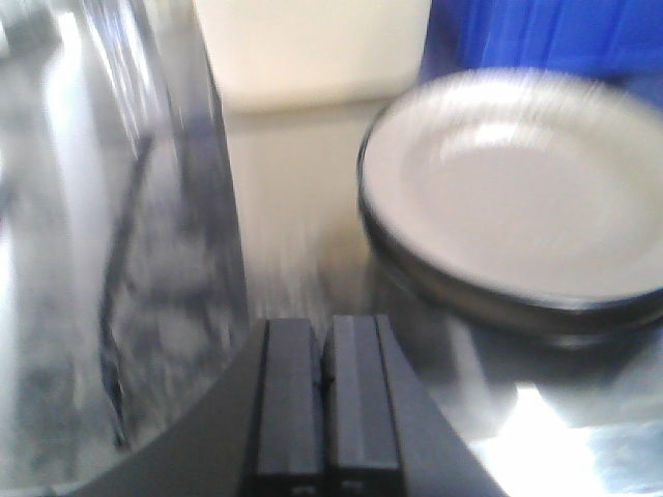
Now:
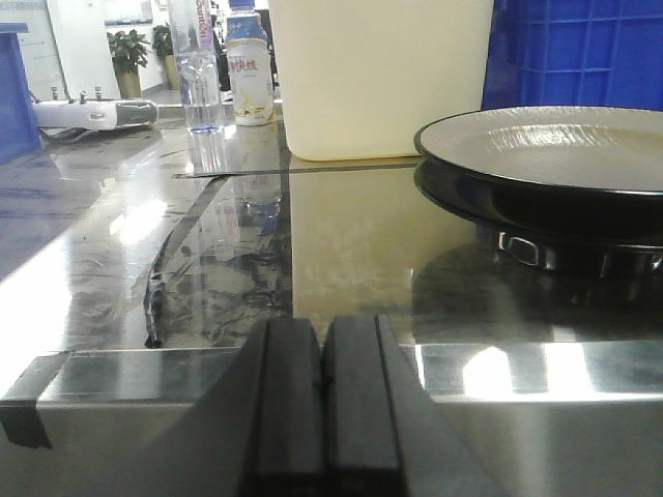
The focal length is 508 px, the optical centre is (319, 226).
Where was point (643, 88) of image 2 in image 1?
[598, 20]
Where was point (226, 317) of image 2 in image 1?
[187, 394]
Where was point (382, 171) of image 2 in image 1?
[325, 129]
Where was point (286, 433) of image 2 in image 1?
on the gripper
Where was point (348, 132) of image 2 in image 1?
[285, 80]
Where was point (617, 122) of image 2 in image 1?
[565, 114]
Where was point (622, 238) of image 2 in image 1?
[552, 330]
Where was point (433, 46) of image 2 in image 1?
out of view
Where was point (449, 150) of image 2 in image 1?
[394, 180]
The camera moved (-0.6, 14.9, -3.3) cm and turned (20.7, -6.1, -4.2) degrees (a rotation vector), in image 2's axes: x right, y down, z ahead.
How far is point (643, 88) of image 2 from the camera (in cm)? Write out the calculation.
Same point in image 1: (598, 20)
Lens distortion: small
Without the rotation = (598, 20) rotated by (-20.7, 6.1, 4.2) degrees = (658, 229)
Disparity in y = 229 - 88 = 141 px
Pixels from centre = 229 - 226 = 3 px
Depth = (focal length * move down - pixels from centre * move ahead) / disparity = (508 * 14.9 - 3 * (-3.3)) / 141 = (7569.2 - (-9.9)) / 141 = 7579.1 / 141 = 53.8 cm
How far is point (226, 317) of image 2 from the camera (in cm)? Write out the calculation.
Same point in image 1: (187, 394)
Lens distortion: small
Without the rotation = (187, 394) rotated by (-20.7, 6.1, 4.2) degrees = (201, 617)
Disparity in y = 617 - 317 = 300 px
Pixels from centre = 617 - 226 = 391 px
Depth = (focal length * move down - pixels from centre * move ahead) / disparity = (508 * 14.9 - 391 * (-3.3)) / 300 = (7569.2 - (-1290.3)) / 300 = 8859.5 / 300 = 29.5 cm
